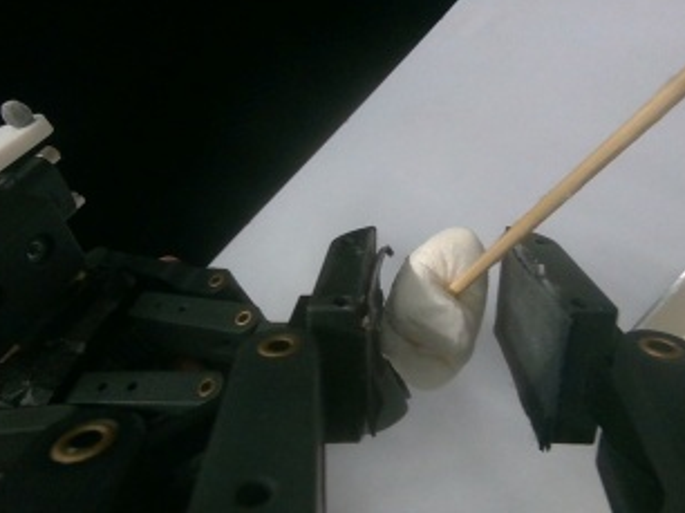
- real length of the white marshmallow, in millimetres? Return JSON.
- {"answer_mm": 32}
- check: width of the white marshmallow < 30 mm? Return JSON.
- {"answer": true}
